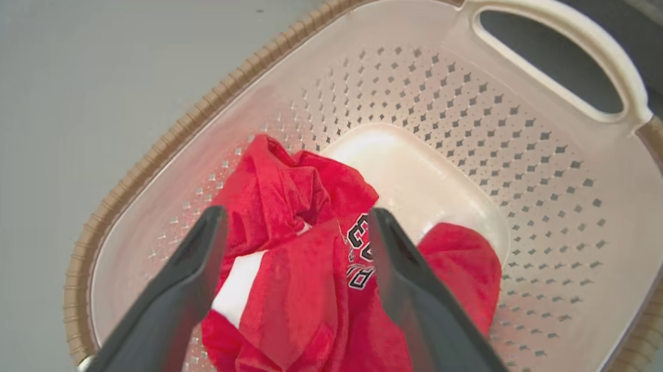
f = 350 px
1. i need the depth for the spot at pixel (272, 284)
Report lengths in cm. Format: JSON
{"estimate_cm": 21.2}
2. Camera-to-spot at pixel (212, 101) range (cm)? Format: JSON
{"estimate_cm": 22.4}
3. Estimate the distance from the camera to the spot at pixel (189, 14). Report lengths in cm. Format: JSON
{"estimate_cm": 43.9}
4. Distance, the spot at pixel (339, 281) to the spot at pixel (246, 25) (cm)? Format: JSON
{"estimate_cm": 35.3}
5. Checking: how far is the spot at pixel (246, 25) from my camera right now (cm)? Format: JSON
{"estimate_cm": 43.8}
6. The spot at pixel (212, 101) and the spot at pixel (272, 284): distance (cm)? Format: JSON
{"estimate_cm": 12.3}
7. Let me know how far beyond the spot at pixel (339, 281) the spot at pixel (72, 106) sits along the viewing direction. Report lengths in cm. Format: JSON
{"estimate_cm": 17.4}
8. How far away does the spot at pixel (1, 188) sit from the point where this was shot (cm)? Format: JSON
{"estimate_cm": 35.8}
